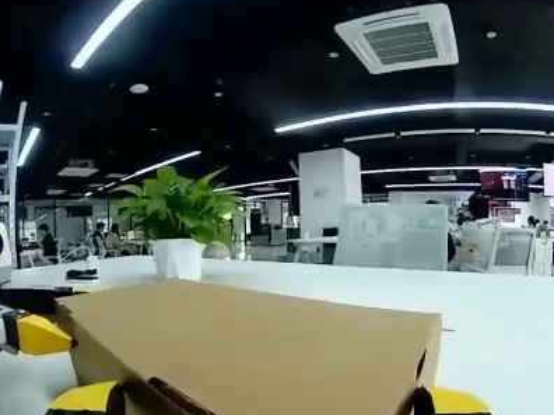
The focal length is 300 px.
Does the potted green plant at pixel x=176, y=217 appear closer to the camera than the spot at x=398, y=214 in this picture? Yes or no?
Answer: Yes.
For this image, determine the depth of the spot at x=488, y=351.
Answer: 0.266 meters.
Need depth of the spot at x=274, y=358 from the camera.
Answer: 0.113 meters.
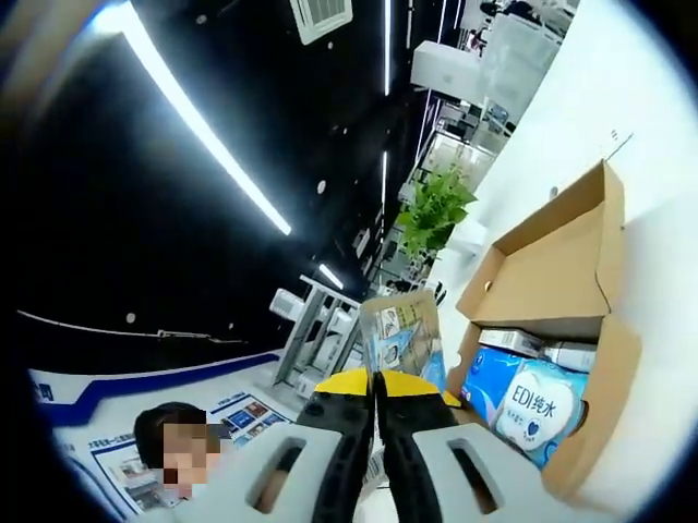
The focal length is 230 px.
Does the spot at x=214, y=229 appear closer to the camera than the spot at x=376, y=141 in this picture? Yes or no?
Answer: Yes.
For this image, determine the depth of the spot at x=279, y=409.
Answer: 1.930 meters.
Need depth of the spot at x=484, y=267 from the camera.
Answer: 0.373 meters.
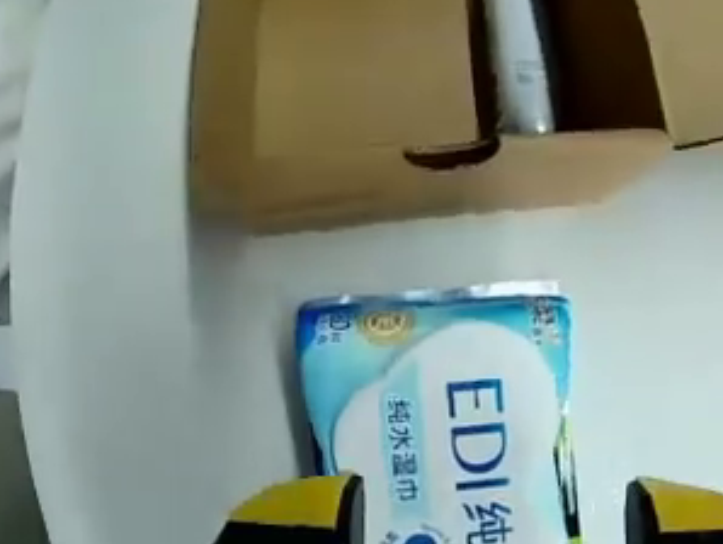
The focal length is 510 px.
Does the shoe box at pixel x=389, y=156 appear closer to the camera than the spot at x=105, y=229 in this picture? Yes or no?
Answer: Yes.
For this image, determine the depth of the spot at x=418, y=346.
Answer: 0.163 meters.
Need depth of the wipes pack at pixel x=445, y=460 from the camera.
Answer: 0.158 meters.
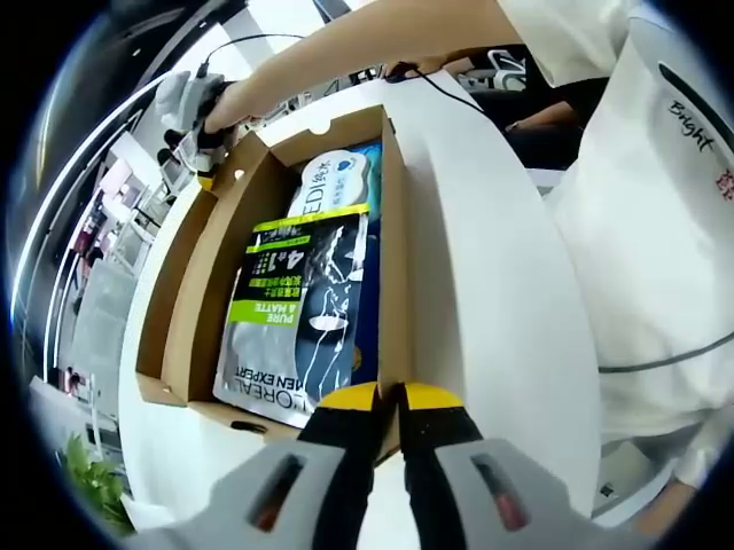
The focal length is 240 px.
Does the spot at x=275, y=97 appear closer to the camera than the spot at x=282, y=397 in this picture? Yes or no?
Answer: No.
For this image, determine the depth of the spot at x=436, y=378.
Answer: 0.167 meters.
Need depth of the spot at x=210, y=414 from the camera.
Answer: 0.112 meters.
